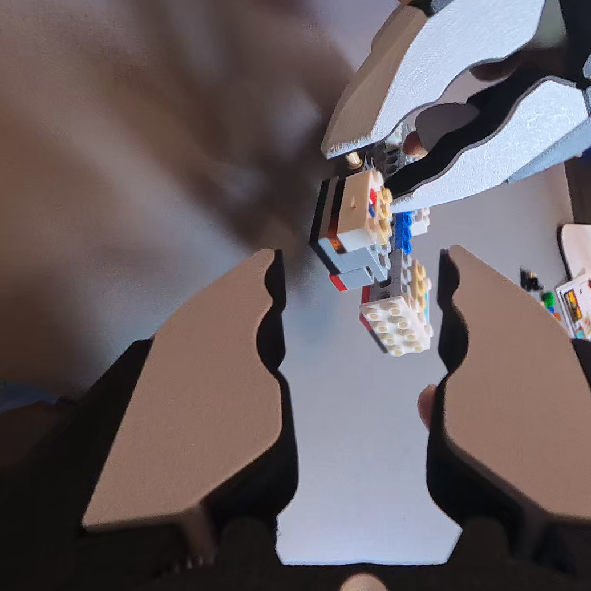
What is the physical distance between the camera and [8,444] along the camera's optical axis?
0.121 meters

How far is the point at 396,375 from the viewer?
22.0cm

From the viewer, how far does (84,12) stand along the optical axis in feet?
0.564

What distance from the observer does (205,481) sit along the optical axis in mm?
70

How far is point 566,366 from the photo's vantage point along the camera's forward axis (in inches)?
3.11

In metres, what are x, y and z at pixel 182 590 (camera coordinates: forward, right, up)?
(0.054, -0.011, -0.032)

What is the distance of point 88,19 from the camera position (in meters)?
0.172

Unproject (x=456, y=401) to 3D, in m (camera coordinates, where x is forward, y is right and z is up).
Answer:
(0.075, 0.028, -0.018)

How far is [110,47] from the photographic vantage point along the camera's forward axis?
0.174 meters

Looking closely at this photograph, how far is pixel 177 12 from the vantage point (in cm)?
19.7

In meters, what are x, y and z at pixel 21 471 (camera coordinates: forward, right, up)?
(0.075, -0.039, -0.026)

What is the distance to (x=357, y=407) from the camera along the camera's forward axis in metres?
0.200
